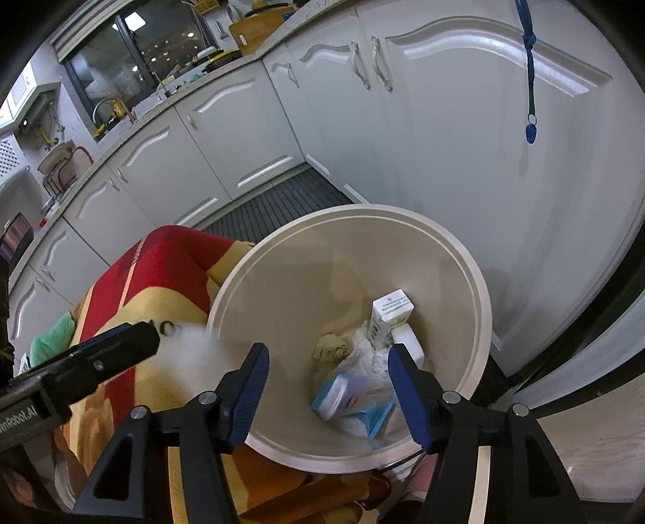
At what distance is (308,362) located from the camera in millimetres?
400

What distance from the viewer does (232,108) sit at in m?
0.92

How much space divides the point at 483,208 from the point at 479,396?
399 millimetres

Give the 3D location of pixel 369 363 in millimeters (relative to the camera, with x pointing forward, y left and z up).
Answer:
(394, -73, -127)

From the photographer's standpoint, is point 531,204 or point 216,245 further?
point 216,245

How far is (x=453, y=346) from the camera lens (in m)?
0.26

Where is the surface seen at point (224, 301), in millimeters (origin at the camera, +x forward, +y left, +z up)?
(258, 110, -17)

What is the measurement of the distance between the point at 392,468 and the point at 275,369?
39.0 cm

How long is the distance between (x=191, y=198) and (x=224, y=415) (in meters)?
1.39

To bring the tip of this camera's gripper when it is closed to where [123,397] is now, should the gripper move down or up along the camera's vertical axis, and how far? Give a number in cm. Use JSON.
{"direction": "down", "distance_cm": 5.0}

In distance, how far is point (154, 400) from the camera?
132mm

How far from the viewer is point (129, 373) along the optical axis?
14.4 cm

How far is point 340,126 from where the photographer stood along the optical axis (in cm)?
60.1

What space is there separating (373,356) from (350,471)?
0.28 meters

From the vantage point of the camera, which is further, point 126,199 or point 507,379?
point 126,199

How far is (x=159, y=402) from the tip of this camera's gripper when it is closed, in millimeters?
126

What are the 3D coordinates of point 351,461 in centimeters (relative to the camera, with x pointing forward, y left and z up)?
(13.1, -1.7, -11.2)

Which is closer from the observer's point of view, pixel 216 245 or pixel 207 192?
pixel 216 245

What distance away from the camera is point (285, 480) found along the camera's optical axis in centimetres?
17.4

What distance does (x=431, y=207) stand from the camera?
17.42 inches

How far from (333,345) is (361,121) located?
1.606 feet

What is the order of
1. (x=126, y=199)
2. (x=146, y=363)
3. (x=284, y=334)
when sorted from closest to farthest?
(x=146, y=363)
(x=284, y=334)
(x=126, y=199)

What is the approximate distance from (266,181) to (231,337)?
121.8 centimetres

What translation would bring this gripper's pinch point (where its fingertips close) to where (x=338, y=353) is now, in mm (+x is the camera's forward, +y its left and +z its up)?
(287, -22, -78)

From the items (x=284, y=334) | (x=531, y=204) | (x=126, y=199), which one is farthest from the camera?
(x=126, y=199)

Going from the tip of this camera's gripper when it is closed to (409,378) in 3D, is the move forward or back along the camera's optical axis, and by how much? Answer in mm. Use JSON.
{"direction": "back", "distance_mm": 42}

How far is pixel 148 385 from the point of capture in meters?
0.14
